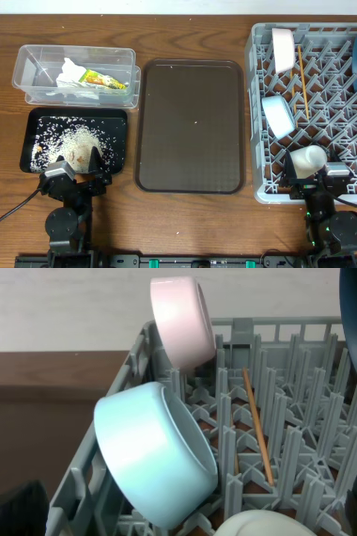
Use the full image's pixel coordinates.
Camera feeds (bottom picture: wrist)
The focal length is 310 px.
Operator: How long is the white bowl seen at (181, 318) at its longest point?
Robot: Roughly 102 mm.
